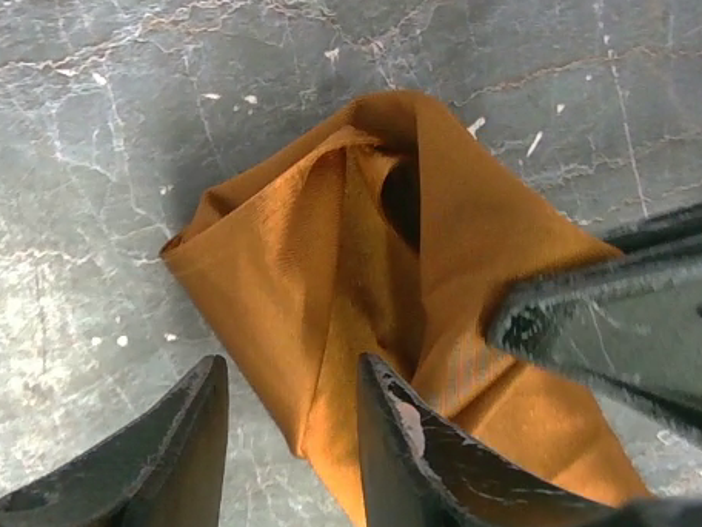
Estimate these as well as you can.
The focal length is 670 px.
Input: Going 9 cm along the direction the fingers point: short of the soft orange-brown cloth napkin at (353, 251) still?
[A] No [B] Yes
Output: A
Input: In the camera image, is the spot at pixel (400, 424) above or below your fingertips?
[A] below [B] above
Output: A
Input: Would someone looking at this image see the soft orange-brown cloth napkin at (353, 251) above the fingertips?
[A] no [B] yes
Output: B
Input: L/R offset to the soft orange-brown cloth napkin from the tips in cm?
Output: Right: 1.6 cm
